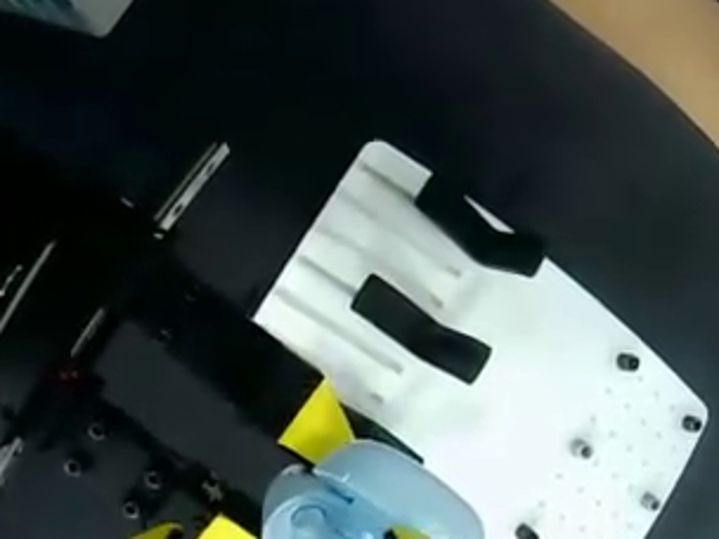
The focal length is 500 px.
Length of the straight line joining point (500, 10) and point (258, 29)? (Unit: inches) Approximately 6.2in.
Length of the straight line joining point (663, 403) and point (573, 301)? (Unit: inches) Approximately 4.0in.
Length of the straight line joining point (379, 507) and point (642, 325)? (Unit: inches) Approximately 10.1in.
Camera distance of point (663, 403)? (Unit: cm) 28.2cm or so.
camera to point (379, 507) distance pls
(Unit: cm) I'd estimate 10.5cm.
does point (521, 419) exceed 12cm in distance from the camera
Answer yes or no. yes
